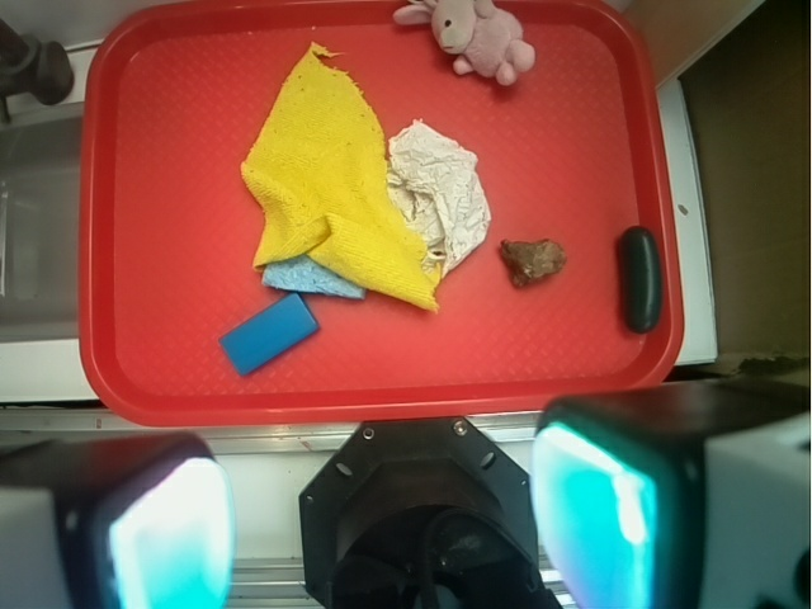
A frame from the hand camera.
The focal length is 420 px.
Q1. Which side is the red tray located at (x=187, y=76) on compared to the woven yellow cloth located at (x=314, y=168) in the image, right or left?
(a) left
(b) right
A1. a

Q2. Image-space vertical direction of the blue block located at (x=286, y=322) relative to the woven yellow cloth located at (x=314, y=168): up or down?
(a) up
(b) down
A2. b

Q3. Ignoring horizontal offset, is the woven yellow cloth located at (x=314, y=168) down or up from the red tray located at (x=187, y=76) in the frame?
(a) down
(b) up
A3. a

Q4. For grasp planning: is the width of the blue block located at (x=286, y=322) less than 1.6 cm?
(a) No
(b) Yes
A4. a

